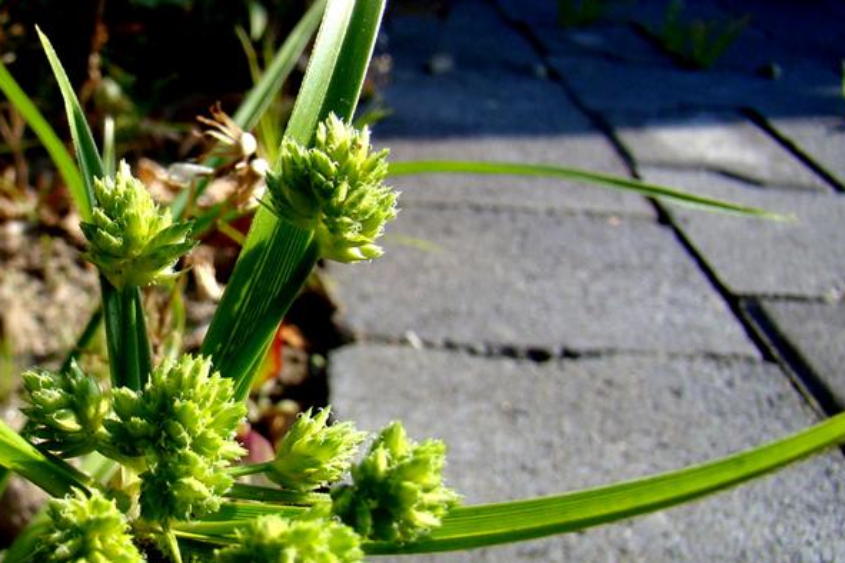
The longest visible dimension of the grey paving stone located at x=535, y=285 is 7 inches.
